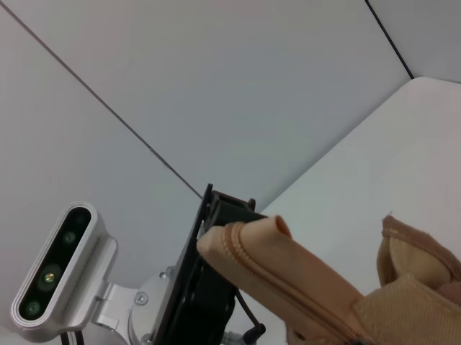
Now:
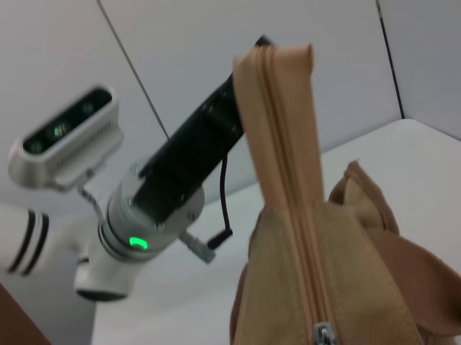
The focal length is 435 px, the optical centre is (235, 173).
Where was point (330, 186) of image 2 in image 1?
[358, 176]
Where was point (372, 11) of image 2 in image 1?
out of view
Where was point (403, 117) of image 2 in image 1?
[412, 77]
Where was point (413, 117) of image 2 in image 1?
[423, 74]
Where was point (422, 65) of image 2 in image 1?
[414, 21]
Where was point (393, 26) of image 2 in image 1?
out of view
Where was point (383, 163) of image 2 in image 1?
[405, 136]
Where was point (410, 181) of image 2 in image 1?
[440, 150]
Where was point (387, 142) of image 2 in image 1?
[402, 111]
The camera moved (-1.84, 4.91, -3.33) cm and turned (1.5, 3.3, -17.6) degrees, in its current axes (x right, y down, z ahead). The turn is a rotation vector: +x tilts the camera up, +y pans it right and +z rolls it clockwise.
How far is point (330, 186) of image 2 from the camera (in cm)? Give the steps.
Match in image 1: (358, 176)
Lens distortion: small
Corrected for the turn = (358, 176) rotated by (-1.5, -3.3, 17.6) degrees = (324, 220)
Parallax in y = 220 − 186 = 34 px
Pixels from centre = 220 − 173 = 47 px
Depth = (focal length × move down − pixels from centre × move ahead) / parallax = (435 × 4.91 − 47 × (-3.33)) / 34 = (2135.85 − (-156.51)) / 34 = 2292.36 / 34 = 67.4 cm
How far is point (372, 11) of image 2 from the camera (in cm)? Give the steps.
Match in image 1: out of view, so can't triangulate
Estimated depth ≈ 72.0 cm
